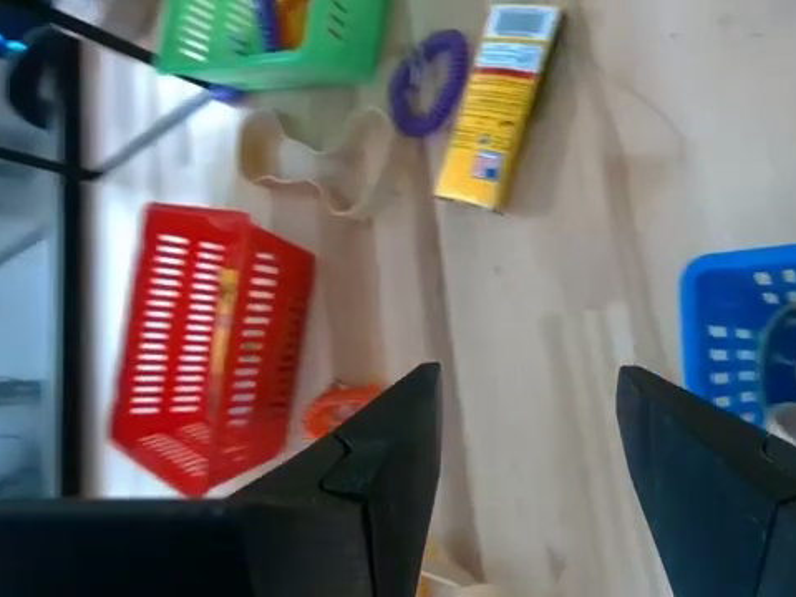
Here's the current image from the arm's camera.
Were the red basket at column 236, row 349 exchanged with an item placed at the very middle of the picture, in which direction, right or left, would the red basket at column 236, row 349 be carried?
right

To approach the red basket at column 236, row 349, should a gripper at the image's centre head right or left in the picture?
left

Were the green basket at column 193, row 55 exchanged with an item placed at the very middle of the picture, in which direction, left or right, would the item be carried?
left

